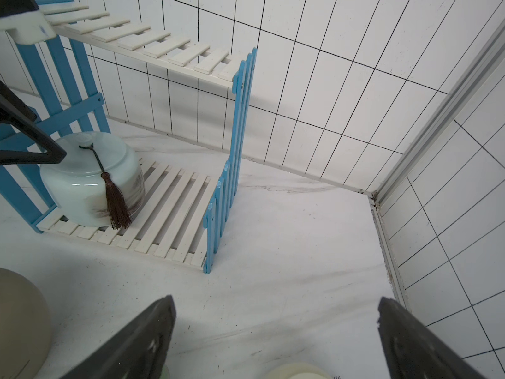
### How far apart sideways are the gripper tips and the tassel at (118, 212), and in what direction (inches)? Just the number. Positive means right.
-9.9

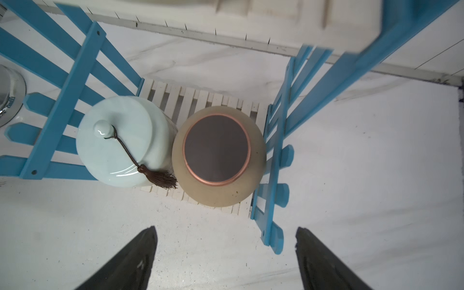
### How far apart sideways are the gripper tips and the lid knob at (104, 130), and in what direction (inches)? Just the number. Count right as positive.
-5.6

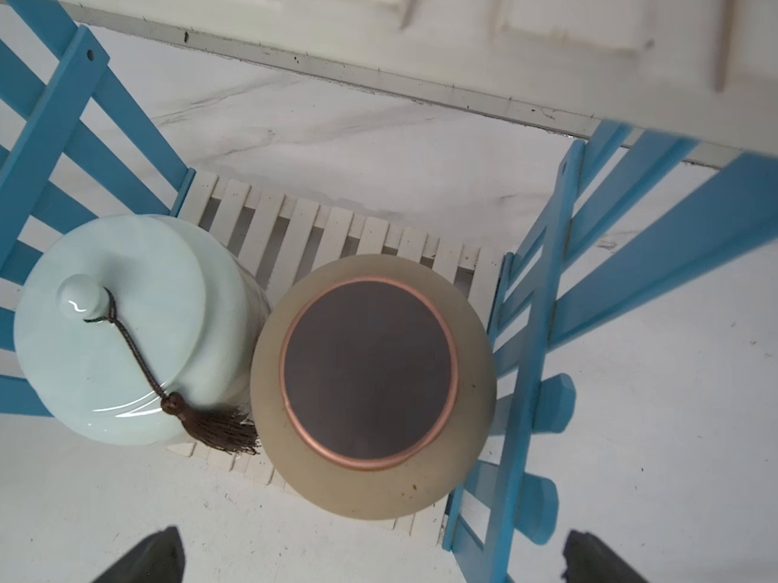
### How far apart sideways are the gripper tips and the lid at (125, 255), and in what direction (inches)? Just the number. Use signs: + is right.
-5.0

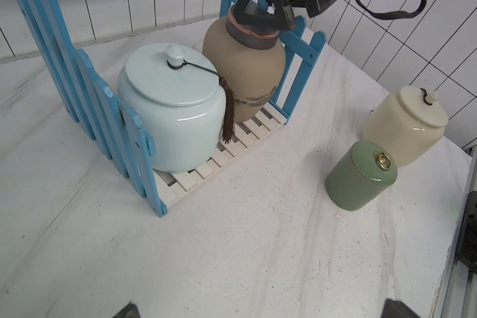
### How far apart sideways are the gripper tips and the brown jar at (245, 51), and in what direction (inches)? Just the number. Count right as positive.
-0.6

